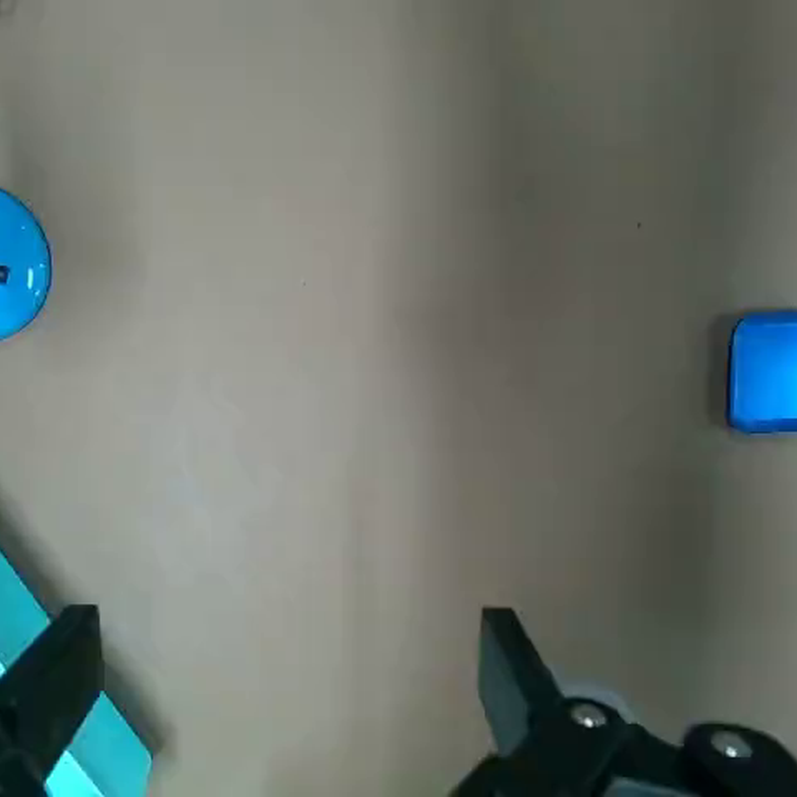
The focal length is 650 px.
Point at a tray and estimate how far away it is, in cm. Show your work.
Location: (781, 374)
Edge pixels: (781, 311), (781, 430)
Size in the image = 430 - 311 = 119 px
Actual size ≈ 10.5 cm
Depth = focal length × actual size / size in the image = 650 × 10.5 / 119 = 57.4 cm
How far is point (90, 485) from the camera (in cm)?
61.1
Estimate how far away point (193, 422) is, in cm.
60.1
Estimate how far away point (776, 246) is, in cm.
57.4
